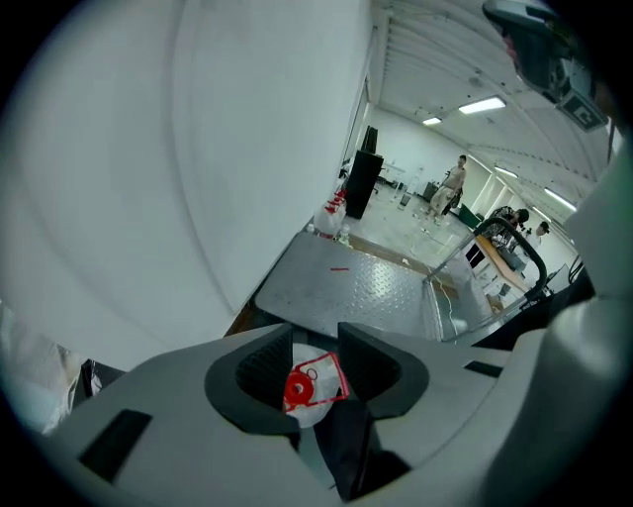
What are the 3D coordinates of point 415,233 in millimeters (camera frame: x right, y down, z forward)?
(2004, -372, 2609)

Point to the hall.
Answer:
[455,183]

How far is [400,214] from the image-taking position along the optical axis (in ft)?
10.312

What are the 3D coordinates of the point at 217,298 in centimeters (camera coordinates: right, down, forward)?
(-34.9, 16.7, 46.5)

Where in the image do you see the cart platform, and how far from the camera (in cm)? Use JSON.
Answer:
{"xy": [347, 287], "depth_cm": 79.8}

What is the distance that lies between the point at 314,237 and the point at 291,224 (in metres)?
0.207

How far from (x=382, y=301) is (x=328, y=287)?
1.034 ft

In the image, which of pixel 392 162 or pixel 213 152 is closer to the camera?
pixel 213 152

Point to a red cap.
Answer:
(299,387)

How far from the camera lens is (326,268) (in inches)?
34.30

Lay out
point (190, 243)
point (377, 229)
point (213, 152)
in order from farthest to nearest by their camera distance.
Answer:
1. point (377, 229)
2. point (190, 243)
3. point (213, 152)

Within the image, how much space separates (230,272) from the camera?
502mm

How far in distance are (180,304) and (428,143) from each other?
6.692 meters

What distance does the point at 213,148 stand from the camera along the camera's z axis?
25.2 cm

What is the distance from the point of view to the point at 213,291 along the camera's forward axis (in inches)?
17.31

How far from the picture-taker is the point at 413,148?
3987 mm

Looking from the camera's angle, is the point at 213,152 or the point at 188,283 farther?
the point at 188,283

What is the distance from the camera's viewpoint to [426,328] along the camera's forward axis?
67.4 cm

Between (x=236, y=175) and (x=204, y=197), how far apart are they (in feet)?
0.392

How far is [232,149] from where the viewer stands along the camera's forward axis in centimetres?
30.5
